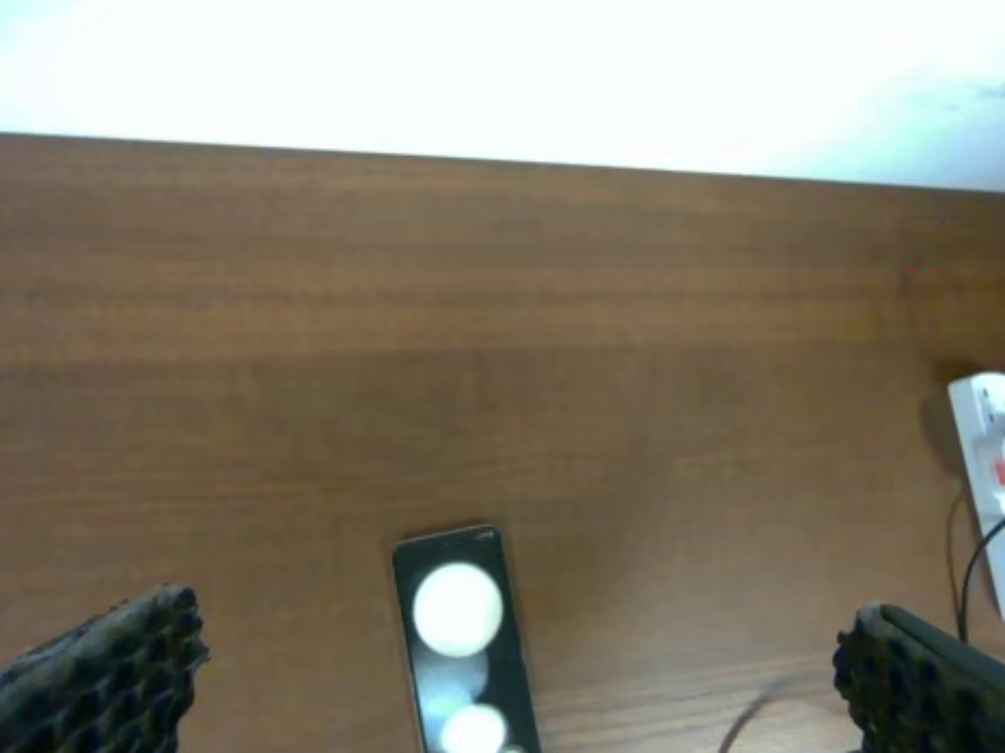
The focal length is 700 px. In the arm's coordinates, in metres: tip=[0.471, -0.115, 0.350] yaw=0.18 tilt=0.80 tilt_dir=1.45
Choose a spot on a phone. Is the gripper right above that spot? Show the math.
Phone: pixel (475, 710)
Spot straight below the gripper: (358, 610)
Gap right in the image ≈ 0.074 m
Gap up in the image ≈ -0.058 m
Image right, in the arm's axes = (cos(yaw), sin(yaw)) = (cos(0.18), sin(0.18)) = (0.984, 0.179)
Image up, in the arm's axes = (-sin(yaw), cos(yaw)) = (-0.179, 0.984)
Move = gap right × image right + gap up × image up = 0.074 × (0.984, 0.179) + (-0.058) × (-0.179, 0.984) = (0.083, -0.044) m
Target = tip + move = (0.471, -0.115) + (0.083, -0.044) = (0.554, -0.159) m
Distance to move = √(0.083² + (-0.044)²) = 0.094 m
Lined up (within 0.02 m)? 0.094 ≥ 0.02, so no
